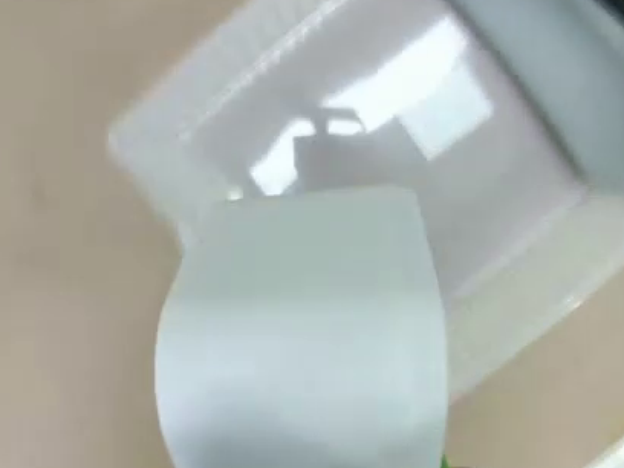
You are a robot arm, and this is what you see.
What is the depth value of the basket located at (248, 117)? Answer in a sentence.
The basket located at (248, 117) has a depth from the camera of 32.4 cm.
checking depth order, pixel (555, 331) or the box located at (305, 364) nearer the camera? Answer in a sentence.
Of pixel (555, 331) and the box located at (305, 364), the shallower in depth is the box located at (305, 364).
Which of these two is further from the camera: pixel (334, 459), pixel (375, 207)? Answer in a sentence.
Of the two, pixel (334, 459) and pixel (375, 207), the farther is pixel (375, 207).
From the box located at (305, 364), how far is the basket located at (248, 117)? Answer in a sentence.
The estimated distance from the basket located at (248, 117) to the box located at (305, 364) is 26.4 cm.
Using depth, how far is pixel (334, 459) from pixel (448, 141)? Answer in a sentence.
The straight-line distance between pixel (334, 459) and pixel (448, 141) is 27.2 cm.
